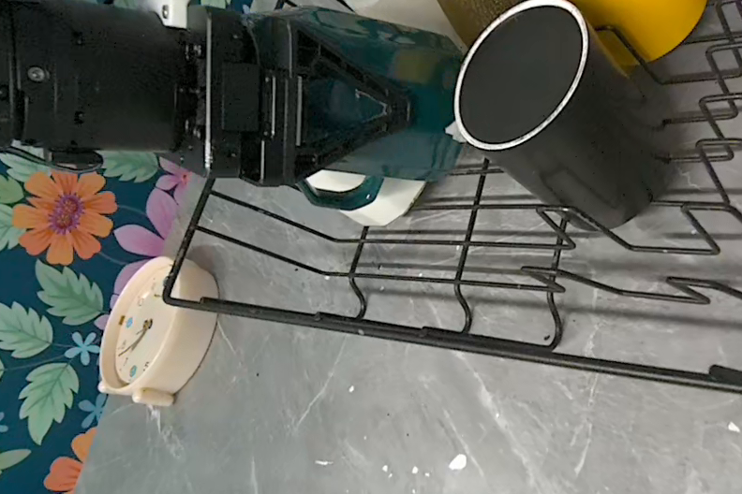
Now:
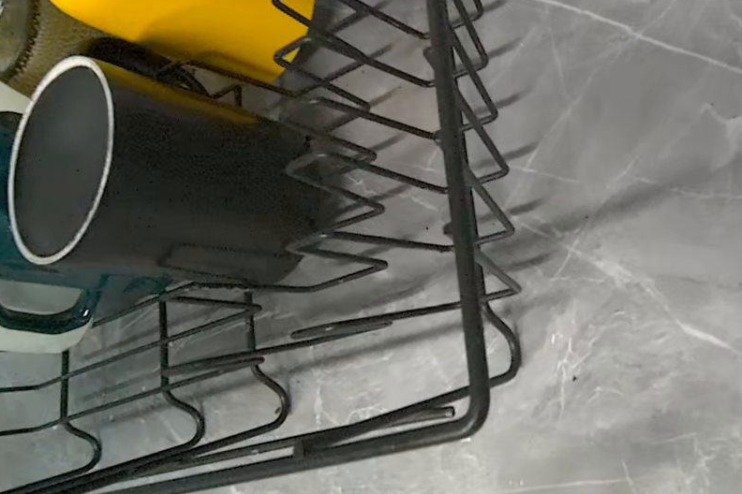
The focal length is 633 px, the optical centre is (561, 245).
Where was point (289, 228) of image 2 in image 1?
[631, 189]
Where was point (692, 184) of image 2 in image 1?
out of view
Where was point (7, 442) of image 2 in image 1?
[282, 273]
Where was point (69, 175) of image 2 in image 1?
[524, 86]
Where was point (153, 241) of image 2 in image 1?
[549, 158]
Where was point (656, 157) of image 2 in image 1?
out of view
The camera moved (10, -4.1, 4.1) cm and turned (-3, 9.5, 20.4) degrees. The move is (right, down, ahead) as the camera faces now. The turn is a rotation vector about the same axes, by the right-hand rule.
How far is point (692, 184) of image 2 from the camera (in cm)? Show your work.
Match in image 1: out of view, so can't triangulate
Depth by eye ≈ 25.8 cm
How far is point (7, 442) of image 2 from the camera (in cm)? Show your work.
Match in image 1: (282, 273)
Lens distortion: small, but non-square pixels can throw off triangulation
Depth by eye ≈ 47.9 cm
